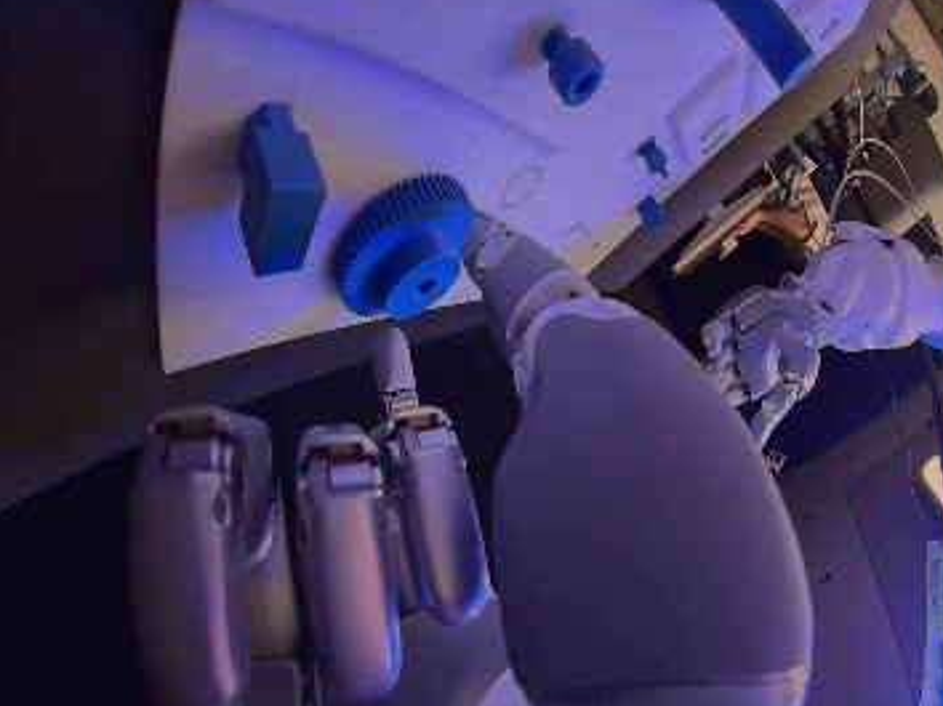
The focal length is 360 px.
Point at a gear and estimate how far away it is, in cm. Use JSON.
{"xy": [408, 246], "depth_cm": 12.3}
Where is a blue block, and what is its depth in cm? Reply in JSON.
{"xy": [278, 182], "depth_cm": 5.6}
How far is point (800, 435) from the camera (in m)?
2.754
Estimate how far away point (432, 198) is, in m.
0.118
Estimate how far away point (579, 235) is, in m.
0.275
